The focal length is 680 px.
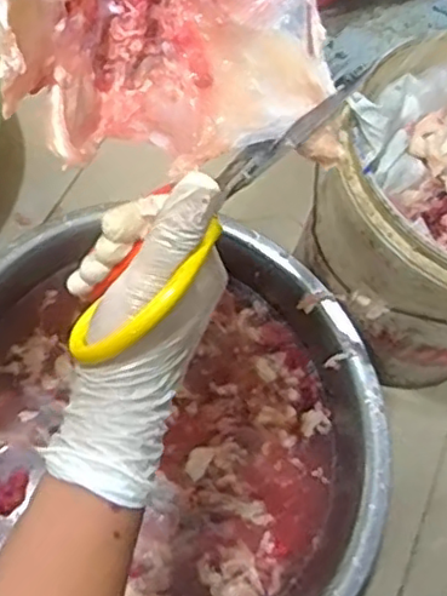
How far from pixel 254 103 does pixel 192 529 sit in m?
0.545

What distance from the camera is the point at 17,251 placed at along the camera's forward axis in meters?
0.775

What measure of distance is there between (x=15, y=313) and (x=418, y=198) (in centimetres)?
46.7

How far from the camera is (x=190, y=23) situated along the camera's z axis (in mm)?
324

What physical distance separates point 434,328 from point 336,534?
0.226 m

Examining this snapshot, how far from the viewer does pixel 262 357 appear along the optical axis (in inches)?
33.66

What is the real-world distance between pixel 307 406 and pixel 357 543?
0.504ft

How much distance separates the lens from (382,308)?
67.0 cm

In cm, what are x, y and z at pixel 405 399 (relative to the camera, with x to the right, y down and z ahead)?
(21.6, 11.2, 93.8)

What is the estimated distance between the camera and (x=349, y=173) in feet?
2.196

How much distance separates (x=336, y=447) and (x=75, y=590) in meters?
0.528

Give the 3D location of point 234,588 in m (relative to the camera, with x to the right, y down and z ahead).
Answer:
(0.003, 0.274, 0.761)

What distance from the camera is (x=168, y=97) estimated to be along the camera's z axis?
0.338m

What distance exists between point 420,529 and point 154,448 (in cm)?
60.0

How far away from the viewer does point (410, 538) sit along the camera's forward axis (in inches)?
34.01

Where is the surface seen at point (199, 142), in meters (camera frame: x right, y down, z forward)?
(-0.012, -0.078, 0.336)

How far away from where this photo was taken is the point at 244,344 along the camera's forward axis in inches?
33.70

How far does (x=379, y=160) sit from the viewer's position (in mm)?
679
